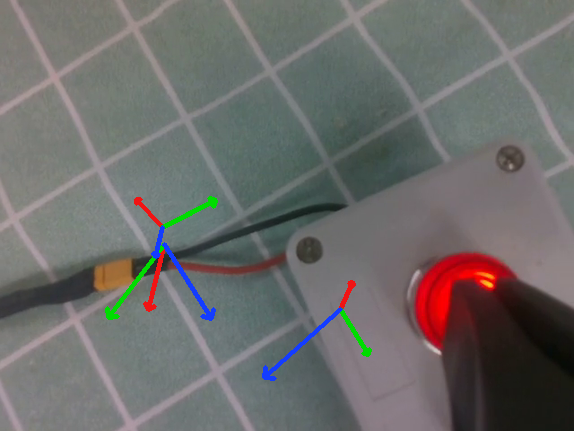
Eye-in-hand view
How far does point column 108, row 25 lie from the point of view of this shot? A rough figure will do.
24 centimeters.
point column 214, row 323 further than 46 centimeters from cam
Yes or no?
No.
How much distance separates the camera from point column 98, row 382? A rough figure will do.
22 centimeters.
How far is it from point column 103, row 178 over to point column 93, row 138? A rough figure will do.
2 centimeters.
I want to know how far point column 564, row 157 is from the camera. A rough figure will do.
21 centimeters.
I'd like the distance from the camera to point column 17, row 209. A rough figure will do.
23 centimeters.
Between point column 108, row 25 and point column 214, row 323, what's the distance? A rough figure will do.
14 centimeters.
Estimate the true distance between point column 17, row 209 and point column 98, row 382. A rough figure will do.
8 centimeters.
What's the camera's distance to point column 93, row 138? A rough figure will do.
23 centimeters.
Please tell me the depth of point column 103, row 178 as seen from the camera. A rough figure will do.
23 centimeters.
